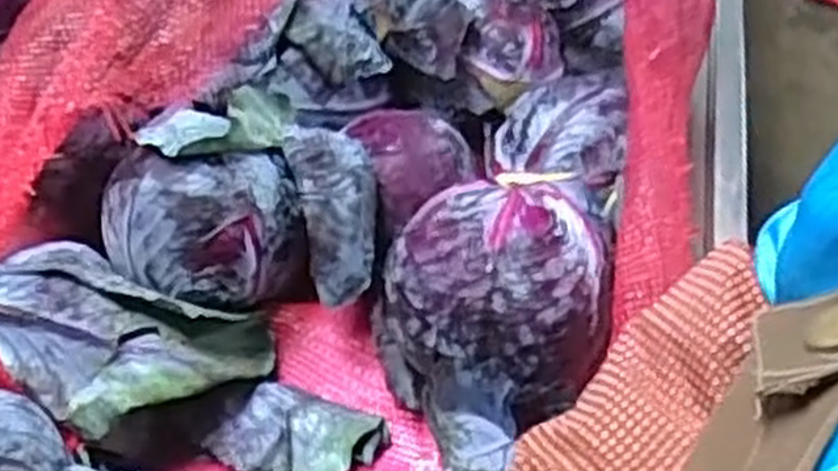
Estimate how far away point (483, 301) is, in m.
0.582
